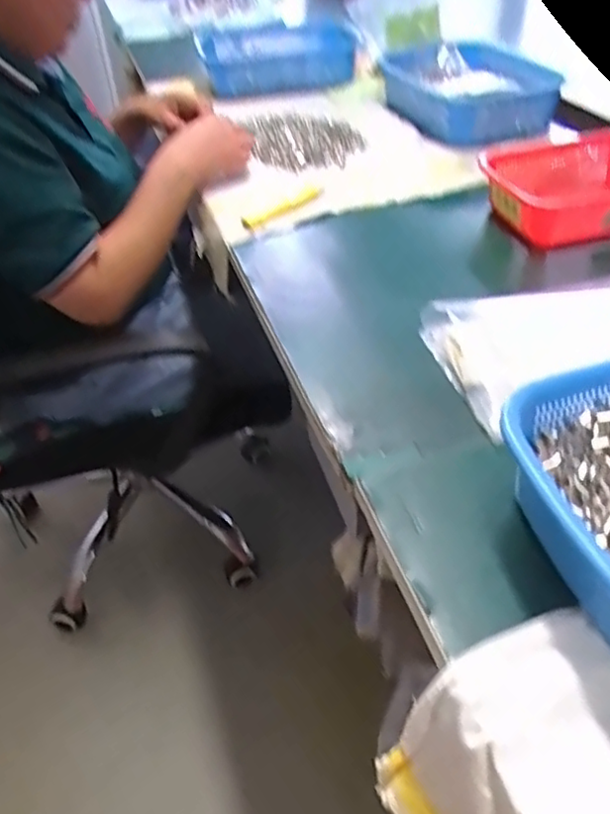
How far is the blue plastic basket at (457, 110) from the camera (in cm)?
98.9
